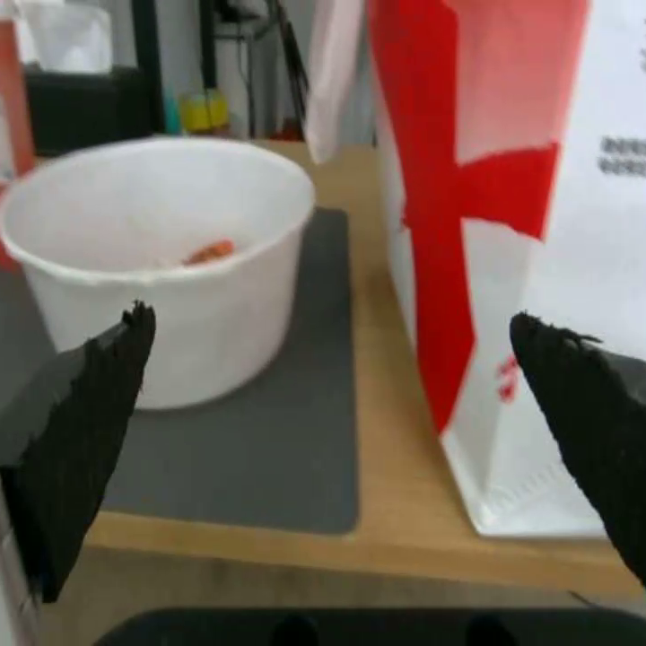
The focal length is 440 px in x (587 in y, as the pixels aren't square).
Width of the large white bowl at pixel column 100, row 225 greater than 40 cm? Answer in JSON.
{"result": false}
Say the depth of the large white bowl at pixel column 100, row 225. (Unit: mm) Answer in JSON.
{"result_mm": 403}
